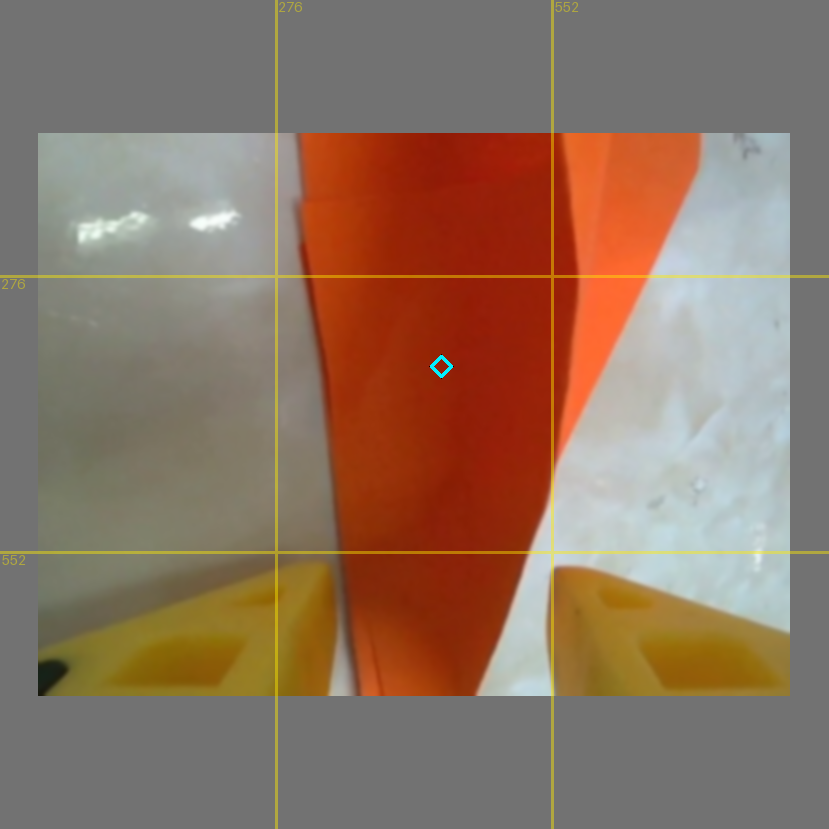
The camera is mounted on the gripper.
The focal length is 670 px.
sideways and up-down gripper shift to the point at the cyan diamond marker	left by 0.0 centimetres / up by 3.1 centimetres
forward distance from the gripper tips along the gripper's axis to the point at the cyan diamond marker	1.1 centimetres
